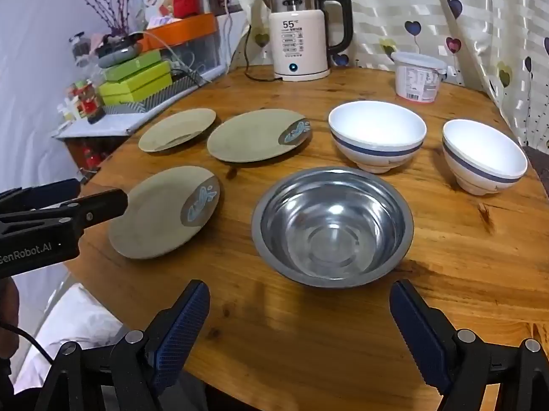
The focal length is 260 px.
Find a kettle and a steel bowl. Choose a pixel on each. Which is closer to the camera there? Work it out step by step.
Kettle: pixel (299, 48), depth: about 51.1 cm
Steel bowl: pixel (327, 227), depth: about 24.3 cm
Comparison: 24.3 < 51.1
Answer: steel bowl
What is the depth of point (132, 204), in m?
0.287
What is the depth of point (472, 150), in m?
0.263
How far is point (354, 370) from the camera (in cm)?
15.2
